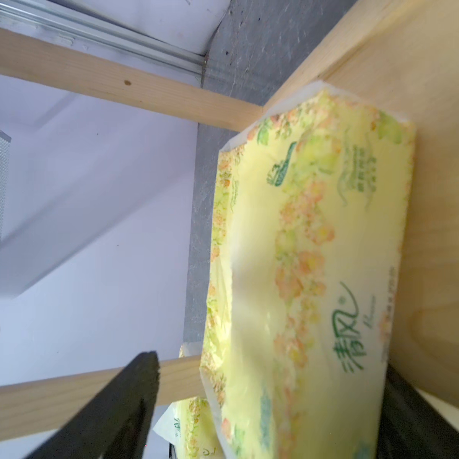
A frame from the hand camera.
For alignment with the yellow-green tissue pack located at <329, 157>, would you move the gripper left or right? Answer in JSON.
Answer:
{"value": "right"}
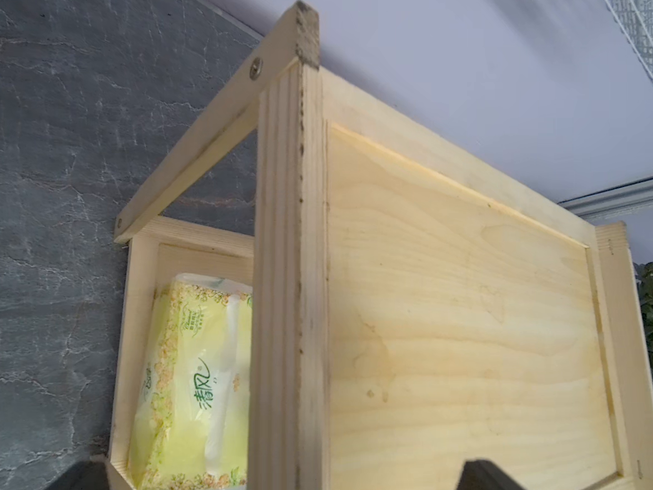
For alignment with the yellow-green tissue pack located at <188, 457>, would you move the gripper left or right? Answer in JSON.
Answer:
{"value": "left"}
